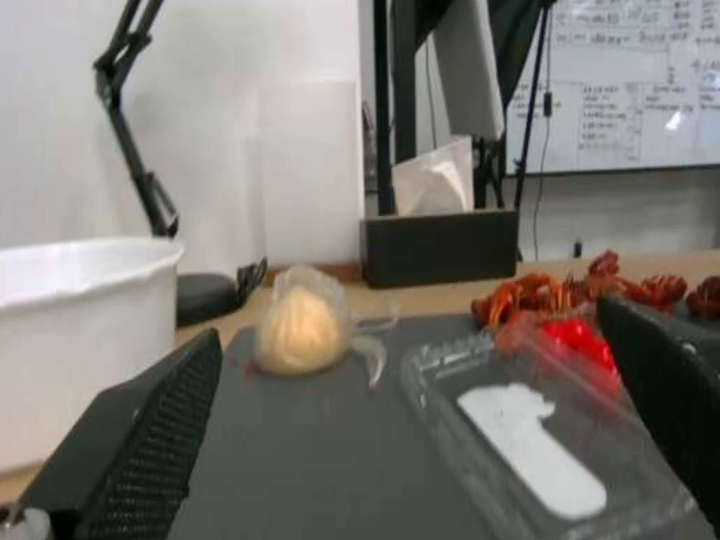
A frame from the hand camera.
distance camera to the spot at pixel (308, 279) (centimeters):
43.9
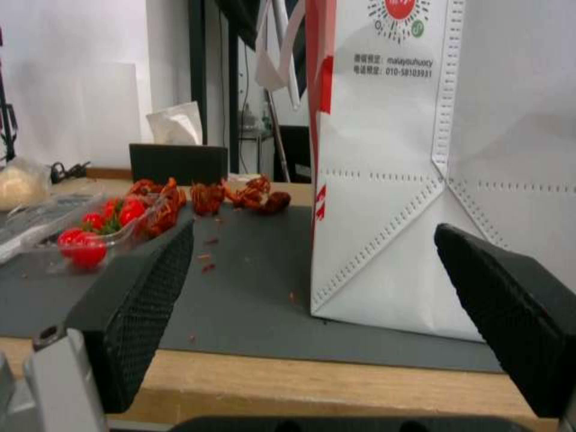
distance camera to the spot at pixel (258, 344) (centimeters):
23.3
